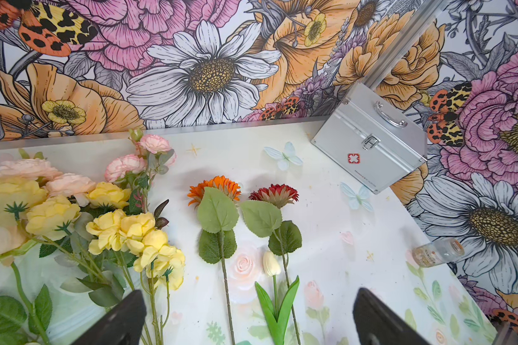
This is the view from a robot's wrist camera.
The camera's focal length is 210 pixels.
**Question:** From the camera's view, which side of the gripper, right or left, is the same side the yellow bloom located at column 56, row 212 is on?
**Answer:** left

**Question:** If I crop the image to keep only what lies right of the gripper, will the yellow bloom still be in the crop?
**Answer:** no

